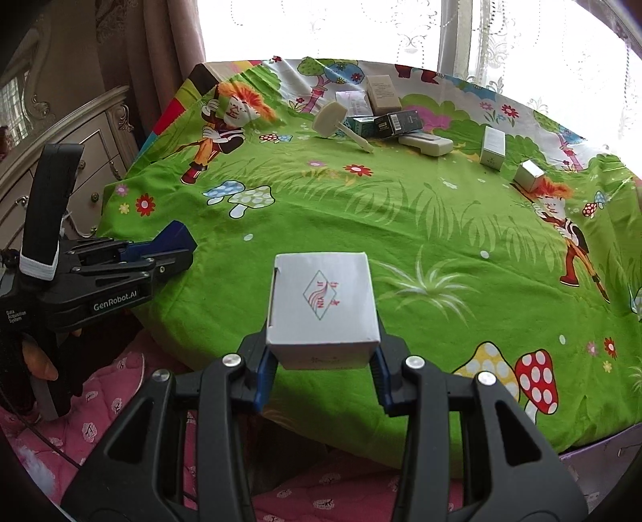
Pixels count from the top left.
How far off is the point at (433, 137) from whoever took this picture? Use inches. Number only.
14.1
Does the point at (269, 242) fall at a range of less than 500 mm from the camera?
yes
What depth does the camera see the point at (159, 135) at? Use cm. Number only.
30.5
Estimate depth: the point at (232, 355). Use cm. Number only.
8.0
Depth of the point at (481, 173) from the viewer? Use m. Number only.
0.328
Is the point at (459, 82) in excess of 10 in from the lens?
yes
